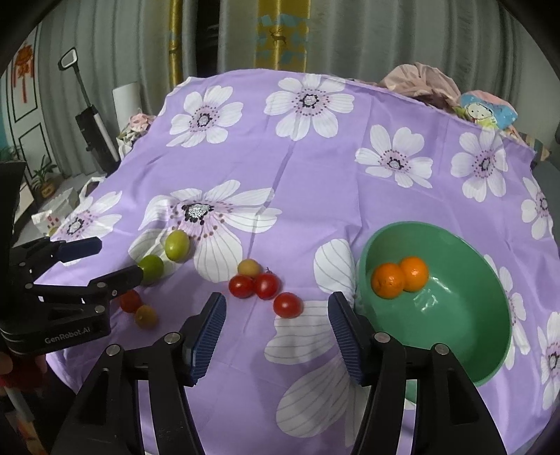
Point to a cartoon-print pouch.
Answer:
(487,114)

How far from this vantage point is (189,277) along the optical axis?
254 millimetres

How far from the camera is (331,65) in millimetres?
737

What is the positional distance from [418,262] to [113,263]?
42.6cm

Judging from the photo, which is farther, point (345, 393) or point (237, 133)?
point (237, 133)

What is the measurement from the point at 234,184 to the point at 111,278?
1.028 ft

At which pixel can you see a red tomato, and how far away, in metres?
[288,305], 0.211 metres

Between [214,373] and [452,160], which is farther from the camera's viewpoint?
[452,160]

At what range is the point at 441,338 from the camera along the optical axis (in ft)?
0.620

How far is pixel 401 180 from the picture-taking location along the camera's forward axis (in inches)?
17.85

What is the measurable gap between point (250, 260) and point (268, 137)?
0.430m

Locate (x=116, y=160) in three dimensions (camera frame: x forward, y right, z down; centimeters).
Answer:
(108.6, -110.8, -54.0)

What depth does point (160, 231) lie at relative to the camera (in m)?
0.287

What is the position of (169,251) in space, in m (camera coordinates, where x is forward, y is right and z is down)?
(0.256, -0.143, 0.014)

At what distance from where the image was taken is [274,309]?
21.9 centimetres

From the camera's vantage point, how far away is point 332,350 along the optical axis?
17.2 cm

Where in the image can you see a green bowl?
[455, 333]

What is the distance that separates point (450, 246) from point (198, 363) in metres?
0.302

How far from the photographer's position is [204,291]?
24.2 cm
